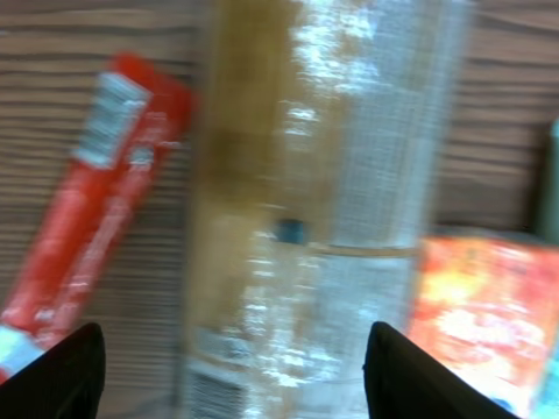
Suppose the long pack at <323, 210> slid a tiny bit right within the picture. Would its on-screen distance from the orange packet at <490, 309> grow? no
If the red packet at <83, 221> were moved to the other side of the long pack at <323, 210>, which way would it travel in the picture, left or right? right
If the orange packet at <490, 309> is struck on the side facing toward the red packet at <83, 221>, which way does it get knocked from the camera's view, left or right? right
